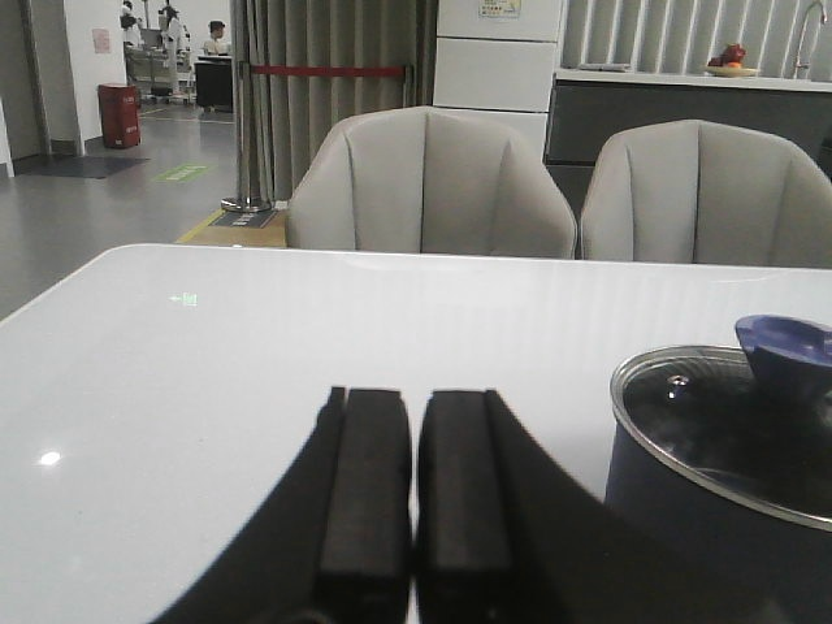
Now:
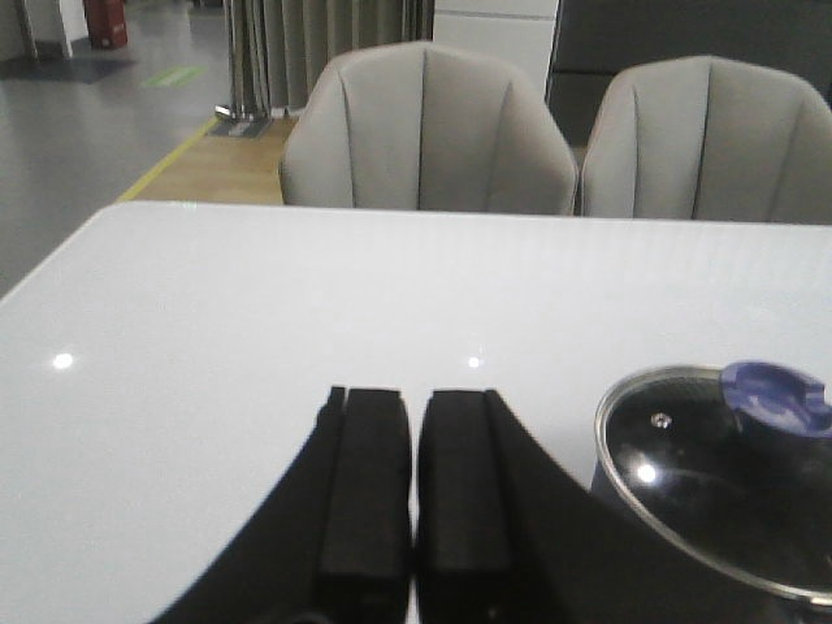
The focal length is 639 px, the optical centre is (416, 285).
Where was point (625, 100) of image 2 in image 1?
[619, 159]
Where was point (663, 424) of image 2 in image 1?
[681, 382]
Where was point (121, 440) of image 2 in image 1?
[117, 436]
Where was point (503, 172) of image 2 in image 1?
[504, 225]
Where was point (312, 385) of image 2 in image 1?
[316, 391]
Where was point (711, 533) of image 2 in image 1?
[741, 476]
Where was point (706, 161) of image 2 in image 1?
[701, 217]
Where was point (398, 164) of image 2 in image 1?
[400, 220]
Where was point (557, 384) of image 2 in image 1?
[567, 391]
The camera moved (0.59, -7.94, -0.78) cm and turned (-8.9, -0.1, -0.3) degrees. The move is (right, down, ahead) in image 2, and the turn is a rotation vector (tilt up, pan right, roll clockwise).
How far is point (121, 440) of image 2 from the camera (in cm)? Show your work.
Same point in image 1: (117, 436)
Lens distortion: small
Without the rotation = (117, 436) rotated by (8.9, 0.1, 0.3) degrees = (125, 333)
Parallax in y = 333 - 440 = -107 px
Pixels from centre = 333 - 285 = 48 px
Depth = (focal length · move down - pixels from centre · move ahead) / parallax = (639 · (-7.94) - 48 · (-0.78)) / (-107) = (-5073.66 - (-37.44)) / (-107) = -5036.22 / (-107) = 47.1 cm
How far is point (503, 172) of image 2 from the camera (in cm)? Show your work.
Same point in image 1: (504, 225)
Lens distortion: small
Without the rotation = (504, 225) rotated by (8.9, 0.1, 0.3) degrees = (508, 123)
Parallax in y = 123 - 172 = -49 px
Pixels from centre = 123 - 285 = -162 px
Depth = (focal length · move down - pixels from centre · move ahead) / parallax = (639 · (-7.94) - (-162) · (-0.78)) / (-49) = (-5073.66 - 126.36) / (-49) = -5200.02 / (-49) = 106.1 cm
